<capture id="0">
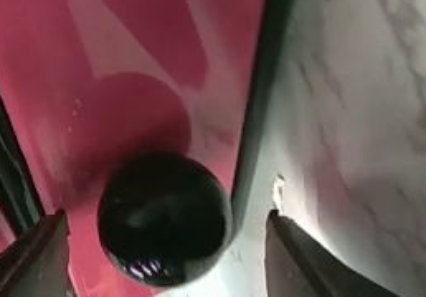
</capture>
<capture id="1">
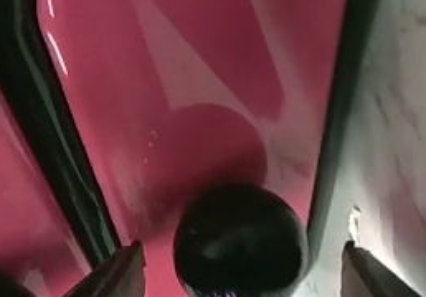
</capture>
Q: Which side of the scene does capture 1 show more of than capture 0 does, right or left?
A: left
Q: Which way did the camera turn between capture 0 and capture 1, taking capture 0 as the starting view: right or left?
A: left
